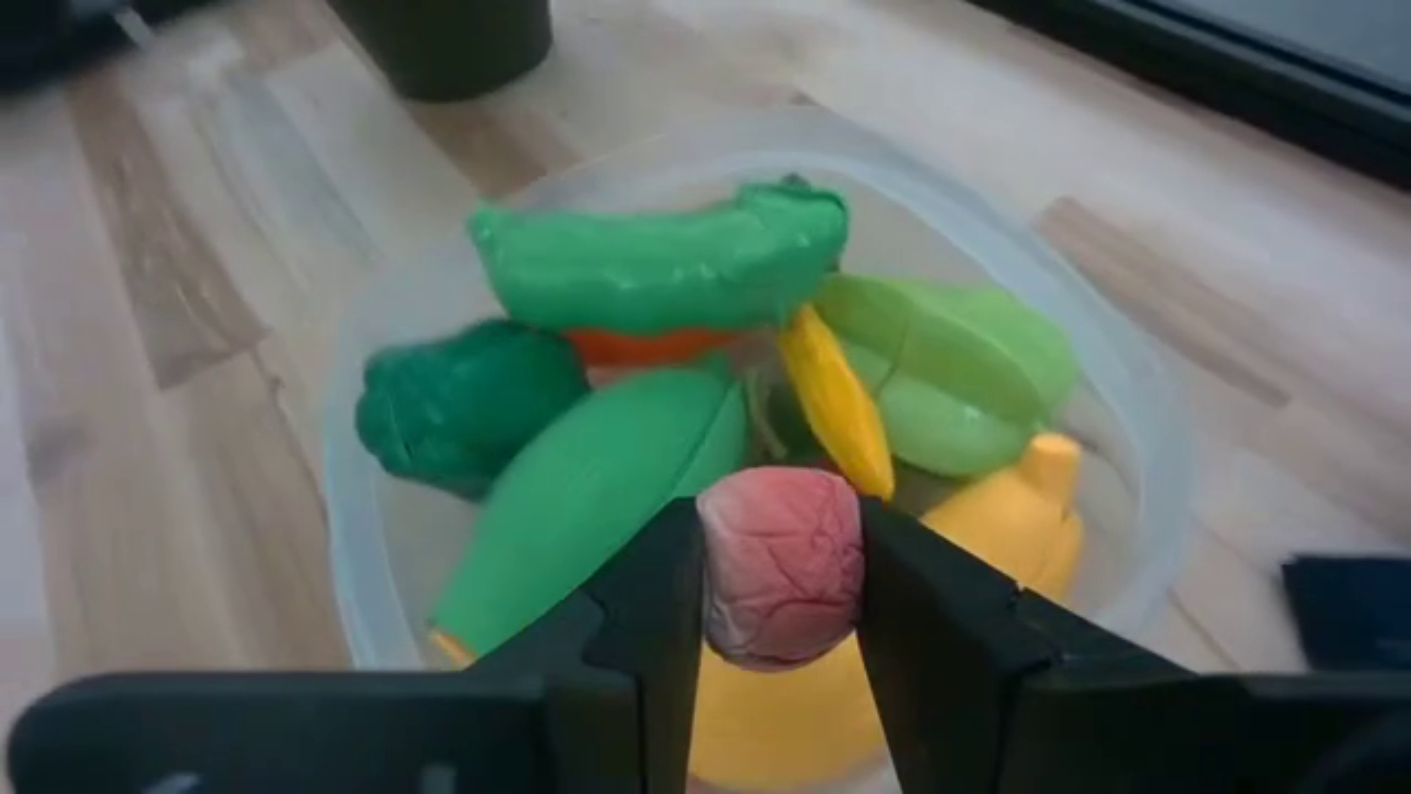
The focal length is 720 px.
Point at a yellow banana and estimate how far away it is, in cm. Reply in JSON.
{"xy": [841, 409], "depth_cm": 15.2}
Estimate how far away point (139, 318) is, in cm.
26.8
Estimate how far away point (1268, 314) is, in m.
0.21
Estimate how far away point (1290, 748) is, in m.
0.04
